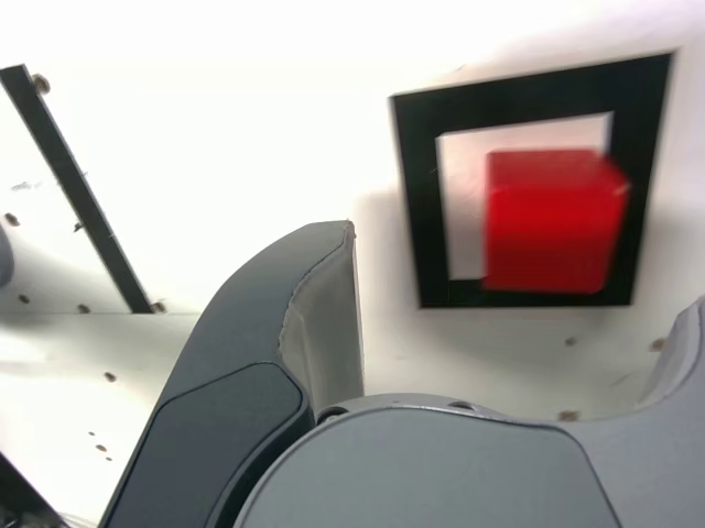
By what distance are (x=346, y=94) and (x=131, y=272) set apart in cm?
17.4

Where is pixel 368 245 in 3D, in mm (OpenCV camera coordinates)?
(9, -9, 211)

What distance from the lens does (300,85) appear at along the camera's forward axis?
0.584 feet

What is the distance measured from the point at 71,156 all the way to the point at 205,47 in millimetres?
105

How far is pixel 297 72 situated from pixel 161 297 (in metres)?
0.17

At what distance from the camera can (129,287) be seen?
27.0 centimetres

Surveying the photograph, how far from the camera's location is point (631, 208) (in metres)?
0.17

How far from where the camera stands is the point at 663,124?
0.506ft

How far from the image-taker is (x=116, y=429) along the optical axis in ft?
1.22

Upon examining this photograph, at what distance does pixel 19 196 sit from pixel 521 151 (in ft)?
0.90

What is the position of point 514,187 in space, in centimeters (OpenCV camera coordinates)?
(5.5, -2.6, 14.2)

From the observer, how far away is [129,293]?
0.893ft

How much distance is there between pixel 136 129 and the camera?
208 mm

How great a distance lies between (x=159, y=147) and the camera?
0.21 meters

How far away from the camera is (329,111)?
18.1 centimetres

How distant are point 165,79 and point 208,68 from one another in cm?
2.3

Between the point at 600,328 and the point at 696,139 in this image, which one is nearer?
the point at 696,139

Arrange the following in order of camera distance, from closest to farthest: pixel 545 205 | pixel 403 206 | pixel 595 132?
pixel 545 205 → pixel 595 132 → pixel 403 206

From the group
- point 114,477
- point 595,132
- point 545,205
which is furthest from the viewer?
point 114,477

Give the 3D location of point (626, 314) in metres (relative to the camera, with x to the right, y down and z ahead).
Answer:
(0.128, 0.023, 0.197)

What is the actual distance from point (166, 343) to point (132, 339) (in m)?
0.03

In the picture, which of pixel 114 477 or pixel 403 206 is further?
pixel 114 477

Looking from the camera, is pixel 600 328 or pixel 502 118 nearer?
pixel 502 118
